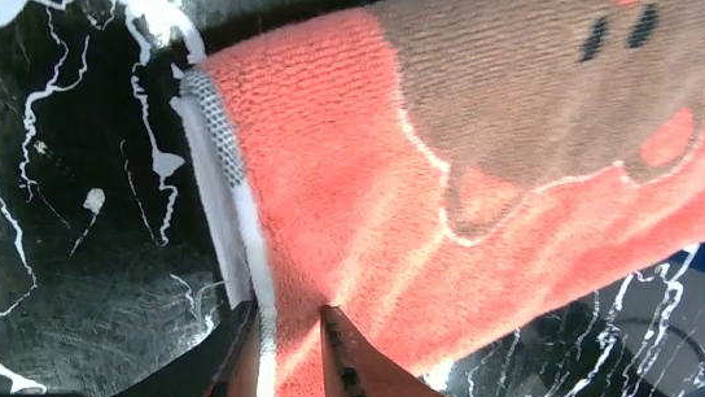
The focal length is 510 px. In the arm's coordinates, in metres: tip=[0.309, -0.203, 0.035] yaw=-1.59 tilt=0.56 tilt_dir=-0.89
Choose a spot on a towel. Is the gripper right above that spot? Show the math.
Towel: at (439, 164)
Where the gripper would land: (289, 319)
Offset right in the picture ≈ 0.048 m
Offset up in the picture ≈ 0.041 m
Picture right, in the arm's axes = (cos(yaw), sin(yaw)) = (cos(-1.59), sin(-1.59)) = (-0.019, -1.000)
Picture up, in the arm's axes = (-sin(yaw), cos(yaw)) = (1.000, -0.019)
Move = offset right × picture right + offset up × picture up = 0.048 × (-0.019, -1.000) + 0.041 × (1.000, -0.019) = (0.040, -0.049) m
Goal = tip + move = (0.309, -0.203) + (0.040, -0.049) = (0.349, -0.252) m
Length of the move = √(0.040² + (-0.049)²) = 0.063 m
Lined up (within 0.02 m)? 0.063 ≥ 0.02, so no
